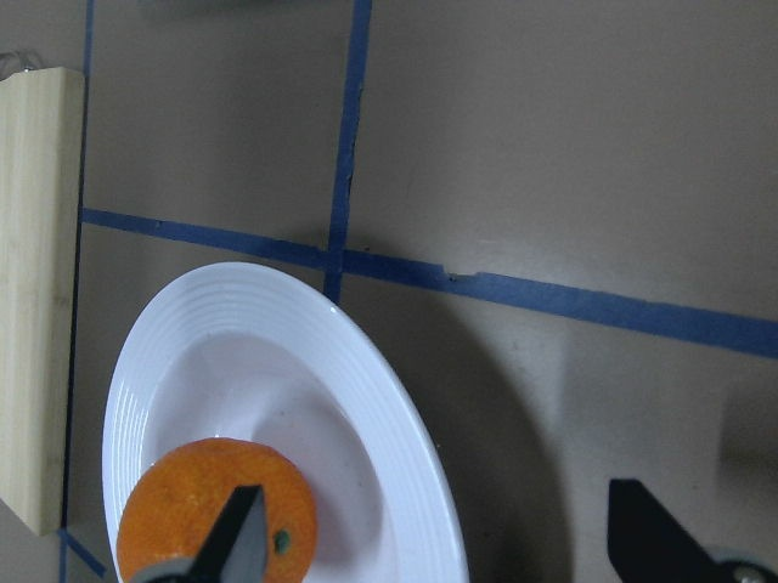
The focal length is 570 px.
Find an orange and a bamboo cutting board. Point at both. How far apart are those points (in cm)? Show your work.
Orange: at (176, 501), depth: about 20.5 cm
Bamboo cutting board: at (41, 102), depth: about 38.3 cm
Difference in the image plane: about 26.0 cm
Depth difference = 38.3 - 20.5 = 17.8 cm
Total distance = sqrt(difference in the image plane^2 + depth difference^2) = sqrt(26.0^2 + 17.8^2) = 31.5 cm
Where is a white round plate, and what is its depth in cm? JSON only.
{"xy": [238, 352], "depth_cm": 24.8}
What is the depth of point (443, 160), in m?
0.210
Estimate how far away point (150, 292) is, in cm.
33.3
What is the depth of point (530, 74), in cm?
18.9
